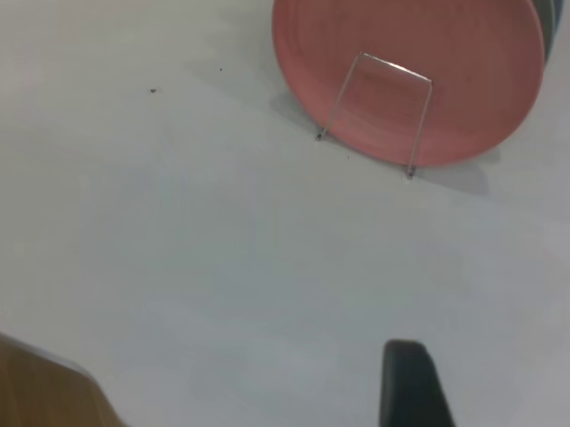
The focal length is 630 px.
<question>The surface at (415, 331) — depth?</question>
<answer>Somewhere near 18.0 inches.</answer>
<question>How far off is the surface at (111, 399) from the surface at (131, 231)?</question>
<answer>~5.1 inches</answer>
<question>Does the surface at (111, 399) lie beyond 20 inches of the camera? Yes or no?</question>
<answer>No</answer>
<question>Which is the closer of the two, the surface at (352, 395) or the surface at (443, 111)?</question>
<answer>It's the surface at (352, 395).</answer>
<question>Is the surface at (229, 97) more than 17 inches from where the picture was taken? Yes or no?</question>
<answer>Yes</answer>
